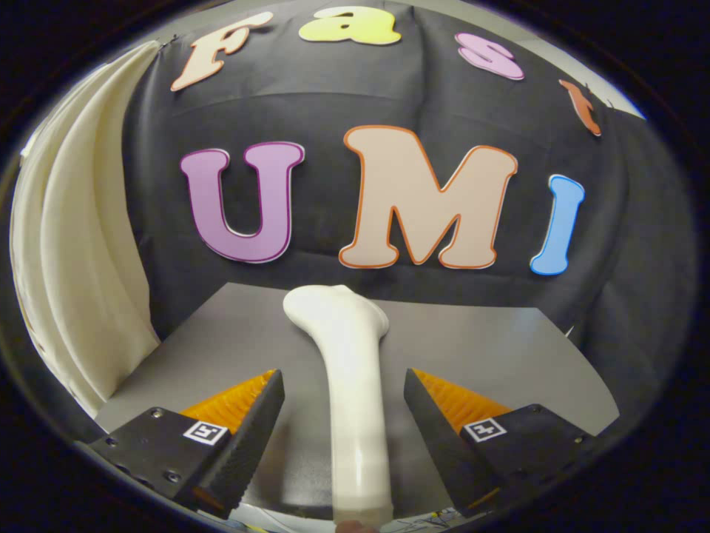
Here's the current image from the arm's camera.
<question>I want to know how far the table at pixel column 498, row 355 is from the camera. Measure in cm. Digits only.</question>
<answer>26.5</answer>
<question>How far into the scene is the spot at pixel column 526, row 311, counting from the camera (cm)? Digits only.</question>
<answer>40.1</answer>
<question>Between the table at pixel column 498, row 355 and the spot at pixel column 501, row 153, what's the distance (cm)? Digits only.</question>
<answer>42.6</answer>
